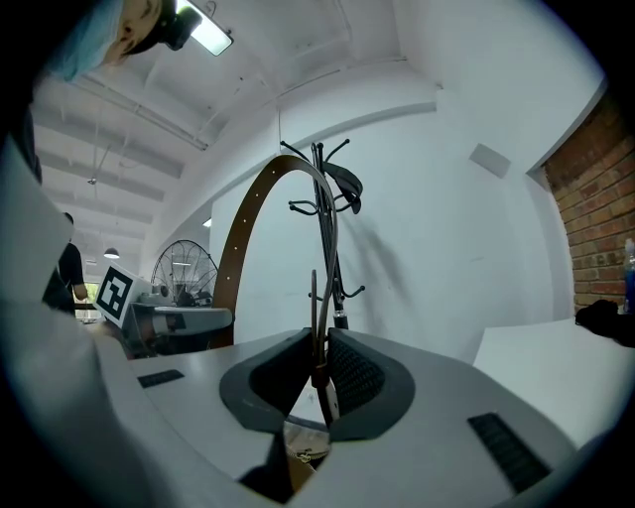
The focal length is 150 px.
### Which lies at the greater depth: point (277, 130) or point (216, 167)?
Point (216, 167)

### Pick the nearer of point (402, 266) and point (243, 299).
Point (402, 266)

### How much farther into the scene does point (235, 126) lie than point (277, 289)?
21.8 inches

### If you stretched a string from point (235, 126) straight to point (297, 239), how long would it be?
79.0 inches

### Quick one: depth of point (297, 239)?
37.1 inches

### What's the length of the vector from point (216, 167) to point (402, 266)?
87.6 inches

